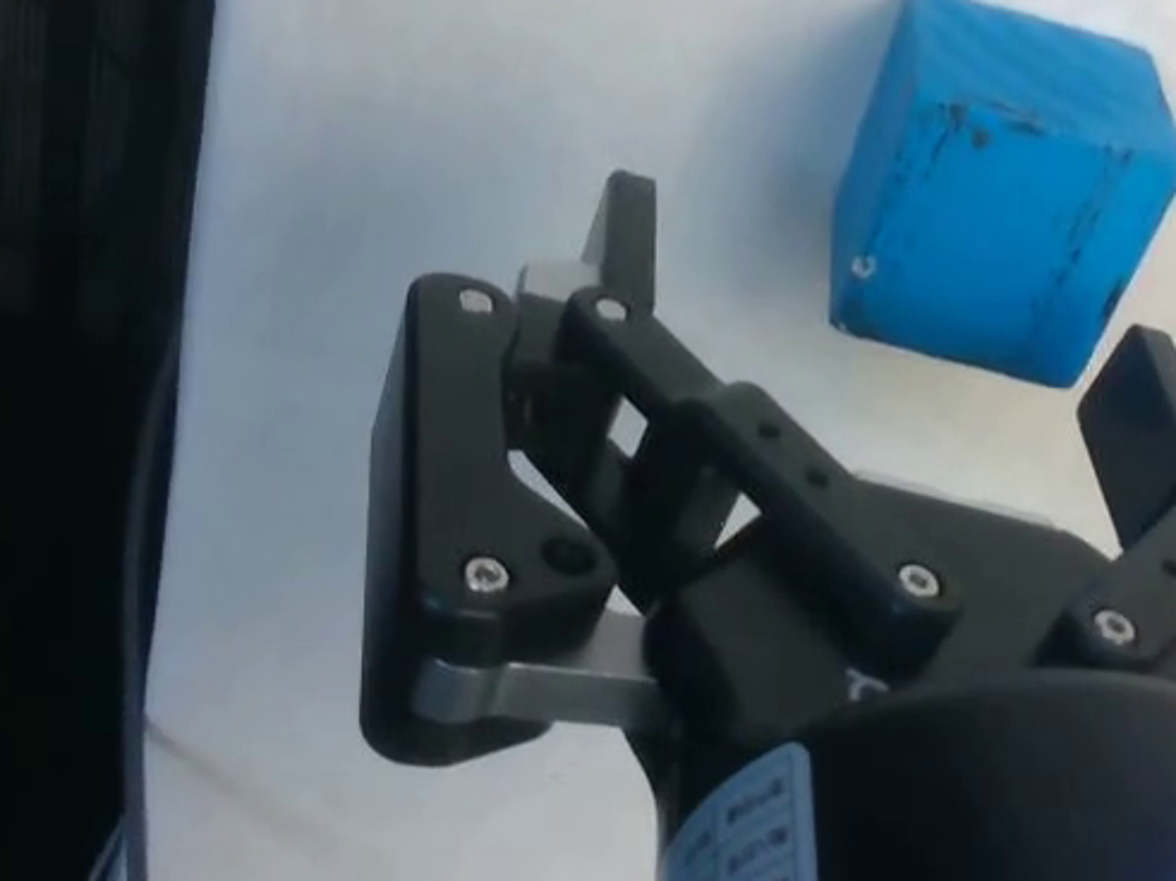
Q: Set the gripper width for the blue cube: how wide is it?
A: 60 millimetres
